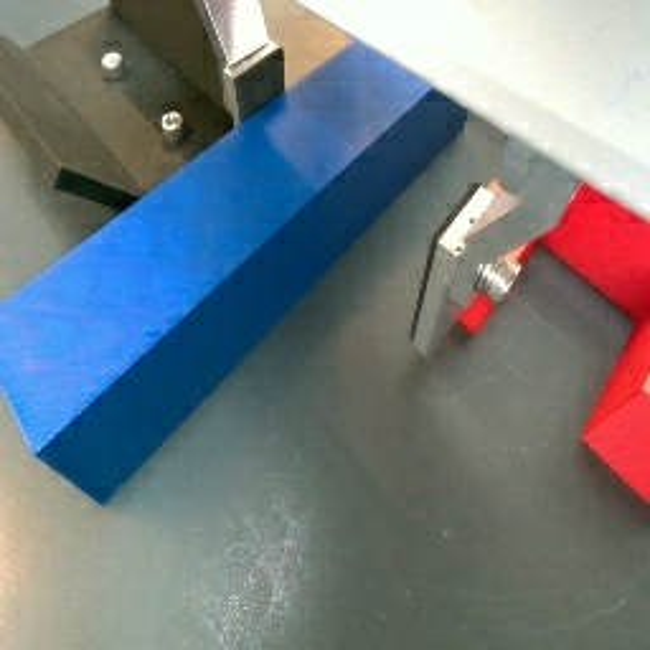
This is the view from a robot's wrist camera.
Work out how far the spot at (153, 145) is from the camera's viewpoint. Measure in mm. It's about 177 mm away.
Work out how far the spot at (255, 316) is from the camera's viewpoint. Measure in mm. It's about 135 mm away.
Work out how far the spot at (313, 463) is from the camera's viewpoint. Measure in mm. It's about 129 mm away.
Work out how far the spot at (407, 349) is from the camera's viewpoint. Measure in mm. It's about 147 mm away.
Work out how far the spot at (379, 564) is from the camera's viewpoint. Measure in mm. It's about 117 mm away.
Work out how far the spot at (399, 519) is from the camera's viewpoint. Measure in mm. It's about 123 mm away.
